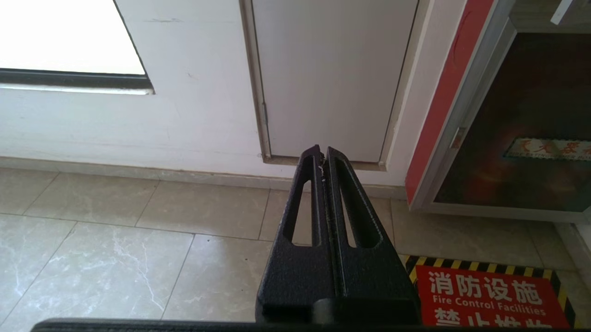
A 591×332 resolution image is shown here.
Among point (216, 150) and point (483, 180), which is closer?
point (483, 180)

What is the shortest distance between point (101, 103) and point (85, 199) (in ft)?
1.801

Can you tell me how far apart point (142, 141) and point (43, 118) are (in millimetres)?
451

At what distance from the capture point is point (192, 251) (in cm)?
128.9

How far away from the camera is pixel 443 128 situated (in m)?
0.910

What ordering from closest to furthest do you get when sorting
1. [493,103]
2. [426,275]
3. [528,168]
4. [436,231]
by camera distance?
[493,103] < [528,168] < [426,275] < [436,231]

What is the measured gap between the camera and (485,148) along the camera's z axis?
94.6cm

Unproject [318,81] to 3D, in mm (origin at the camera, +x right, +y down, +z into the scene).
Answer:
(83, -311, 1078)

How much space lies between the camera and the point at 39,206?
58.03 inches

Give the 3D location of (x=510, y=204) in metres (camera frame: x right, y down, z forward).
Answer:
(0.812, 0.139, 1.125)

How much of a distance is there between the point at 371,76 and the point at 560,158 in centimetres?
64.4

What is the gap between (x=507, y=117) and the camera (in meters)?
0.854

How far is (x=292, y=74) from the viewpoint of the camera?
1.071m

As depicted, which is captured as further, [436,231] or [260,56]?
[436,231]

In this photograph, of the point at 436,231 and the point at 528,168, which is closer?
the point at 528,168

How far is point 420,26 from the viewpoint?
90.1cm

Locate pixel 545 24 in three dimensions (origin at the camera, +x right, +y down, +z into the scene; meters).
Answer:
(0.556, -0.320, 0.669)

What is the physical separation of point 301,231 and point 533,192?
895mm

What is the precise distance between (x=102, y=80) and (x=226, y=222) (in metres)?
0.777

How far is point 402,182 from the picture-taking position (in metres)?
1.362

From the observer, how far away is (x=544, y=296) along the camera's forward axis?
3.652 ft

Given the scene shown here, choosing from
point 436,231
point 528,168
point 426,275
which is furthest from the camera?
point 436,231

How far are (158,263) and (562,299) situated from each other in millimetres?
1567
